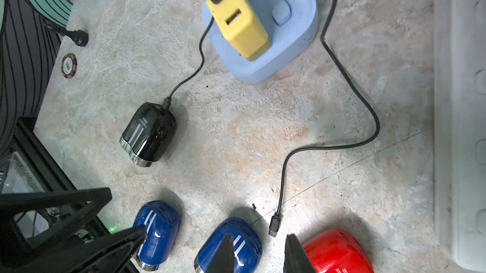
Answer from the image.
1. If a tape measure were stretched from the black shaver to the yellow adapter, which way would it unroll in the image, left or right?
Right.
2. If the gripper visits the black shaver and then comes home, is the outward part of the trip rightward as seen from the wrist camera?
No.
